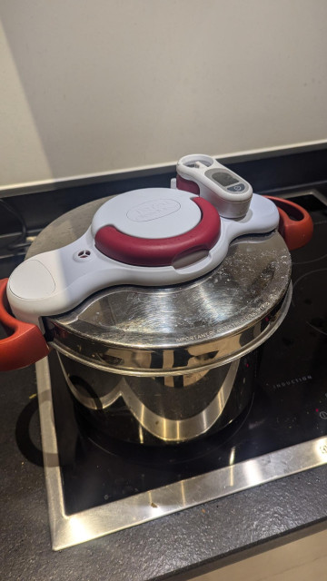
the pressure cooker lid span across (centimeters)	20.4
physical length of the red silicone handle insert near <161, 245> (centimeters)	10.1
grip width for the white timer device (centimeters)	3.7
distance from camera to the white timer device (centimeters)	47.2
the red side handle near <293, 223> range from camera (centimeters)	51.3
